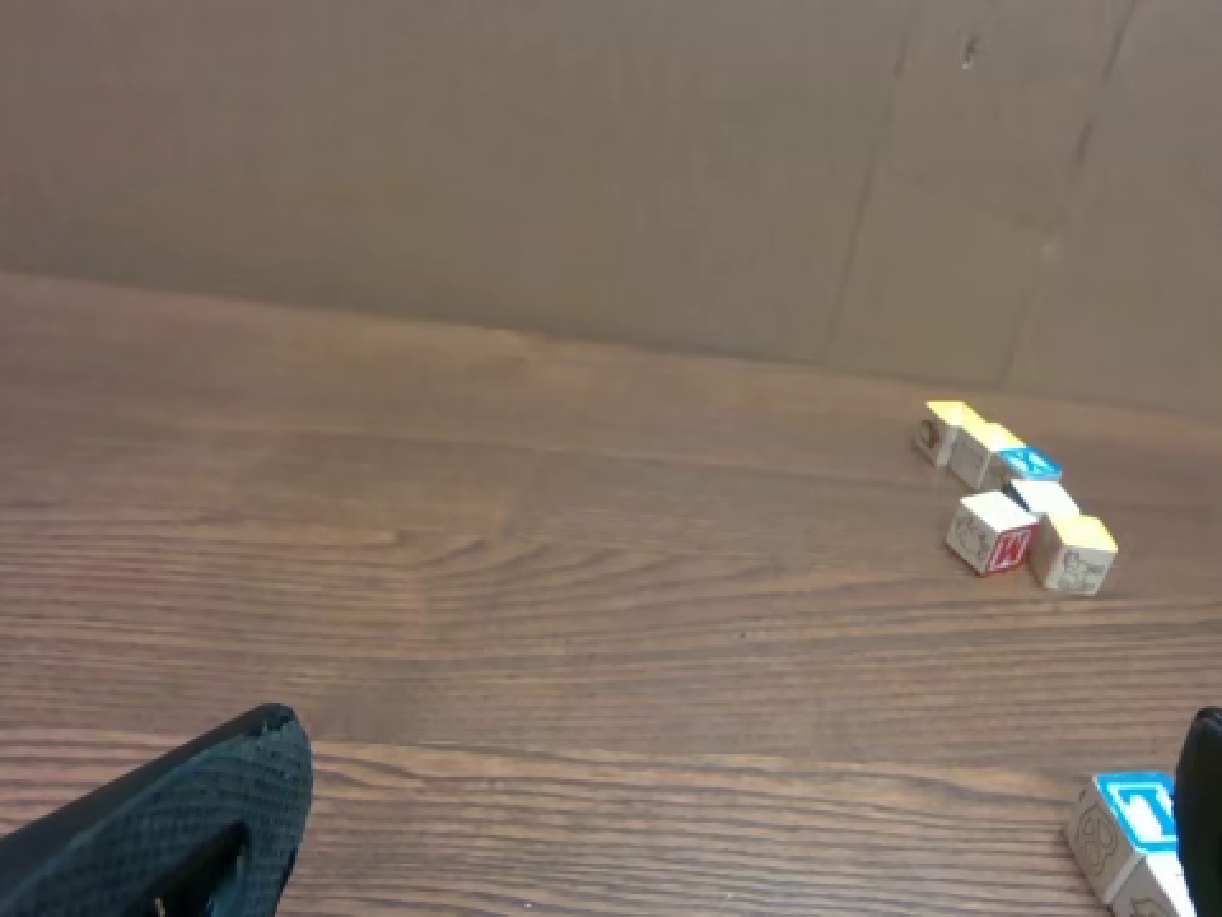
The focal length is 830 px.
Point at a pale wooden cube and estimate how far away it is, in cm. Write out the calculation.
Location: (1075, 551)
Edge pixels: (1067, 592), (1080, 514)
Size in the image = √((1080 − 1067)² + (592 − 514)²) = 79 px
True size ≈ 4.1 cm
Distance = focal length × true size ÷ size in the image = 830 × 4.1 ÷ 79 = 43.1 cm
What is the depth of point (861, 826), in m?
0.29
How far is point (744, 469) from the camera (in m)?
0.48
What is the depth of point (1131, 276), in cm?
62.3
